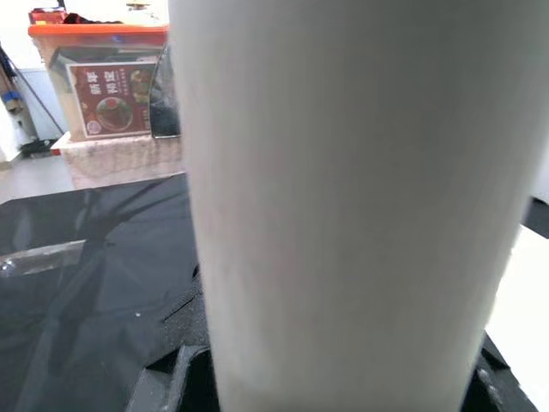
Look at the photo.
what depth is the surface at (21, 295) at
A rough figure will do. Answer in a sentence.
It's roughly 35 centimeters from the lens.
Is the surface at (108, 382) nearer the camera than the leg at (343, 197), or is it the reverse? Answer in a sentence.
That would be the leg at (343, 197).
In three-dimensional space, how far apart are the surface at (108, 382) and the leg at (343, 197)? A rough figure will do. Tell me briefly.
Approximately 28 centimeters.
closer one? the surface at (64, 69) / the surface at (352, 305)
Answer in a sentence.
The surface at (352, 305) is nearer the lens.
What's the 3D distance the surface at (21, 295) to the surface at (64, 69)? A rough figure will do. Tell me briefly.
approx 64 centimeters
